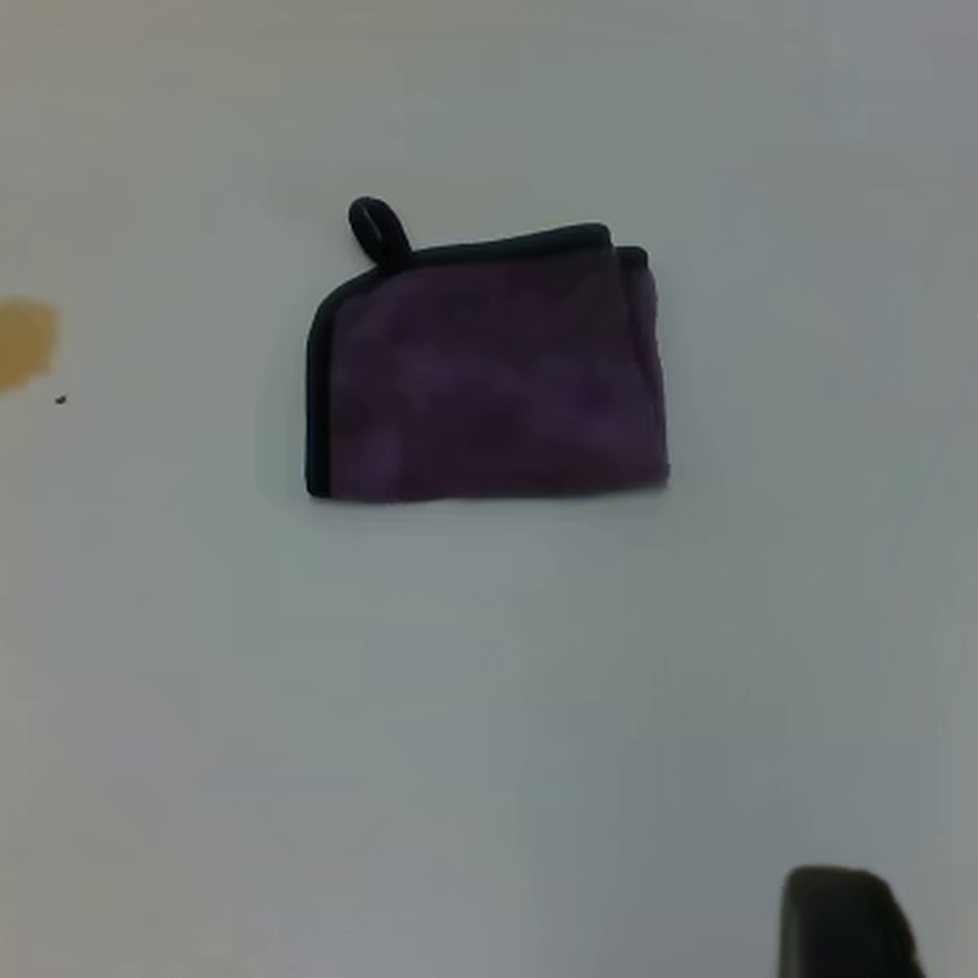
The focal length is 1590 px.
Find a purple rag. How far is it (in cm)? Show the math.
Position in the image: (489, 371)
Edges: (310, 351), (656, 351)
Size in the image = 656 - 310 = 346 px
Actual size ≈ 12.6 cm
Distance from the camera = focal length * actual size / size in the image = 1590 * 12.6 / 346 = 57.9 cm
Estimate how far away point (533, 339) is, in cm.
58.2
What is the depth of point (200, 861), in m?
0.49
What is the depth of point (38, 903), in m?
0.48
